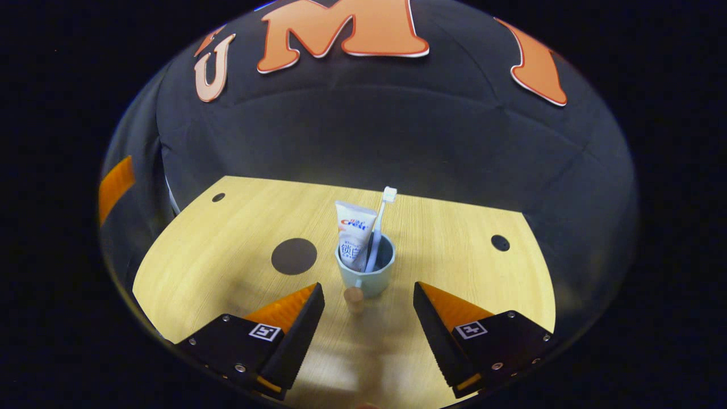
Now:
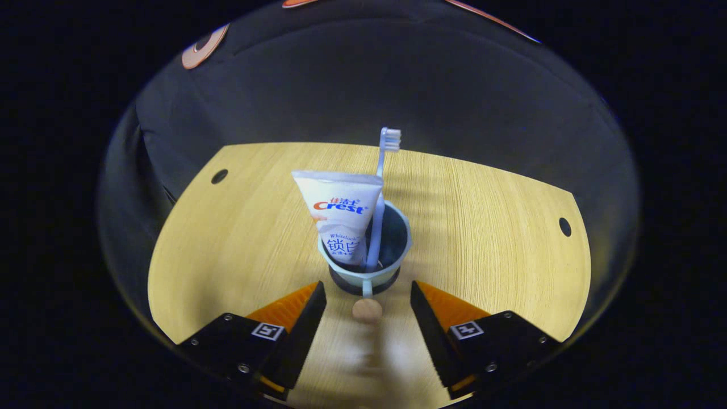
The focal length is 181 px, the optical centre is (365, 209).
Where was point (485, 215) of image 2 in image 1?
[451, 237]
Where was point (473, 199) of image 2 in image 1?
[441, 224]
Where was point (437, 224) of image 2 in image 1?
[405, 244]
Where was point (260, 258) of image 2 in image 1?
[256, 262]
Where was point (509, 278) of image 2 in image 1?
[476, 288]
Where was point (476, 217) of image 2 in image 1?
[442, 238]
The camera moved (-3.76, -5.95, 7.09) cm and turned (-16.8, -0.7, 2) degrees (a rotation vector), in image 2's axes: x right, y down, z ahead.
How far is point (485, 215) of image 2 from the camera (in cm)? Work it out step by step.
In image 1: (451, 237)
Lens distortion: too large to triangulate
Estimated depth ~ 29.7 cm
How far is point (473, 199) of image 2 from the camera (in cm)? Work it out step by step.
In image 1: (441, 224)
Lens distortion: too large to triangulate
Estimated depth ~ 32.1 cm
